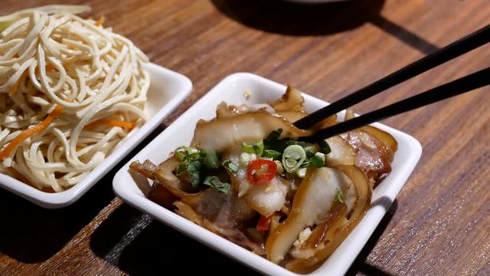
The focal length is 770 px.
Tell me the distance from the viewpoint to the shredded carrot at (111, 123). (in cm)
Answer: 40.2 cm.
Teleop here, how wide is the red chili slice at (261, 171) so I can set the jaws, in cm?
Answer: 1.4 cm.
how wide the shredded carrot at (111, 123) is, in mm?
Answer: 3 mm.
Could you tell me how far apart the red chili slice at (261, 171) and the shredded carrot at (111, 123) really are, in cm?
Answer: 10.3 cm.
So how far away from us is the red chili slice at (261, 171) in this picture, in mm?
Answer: 337 mm.
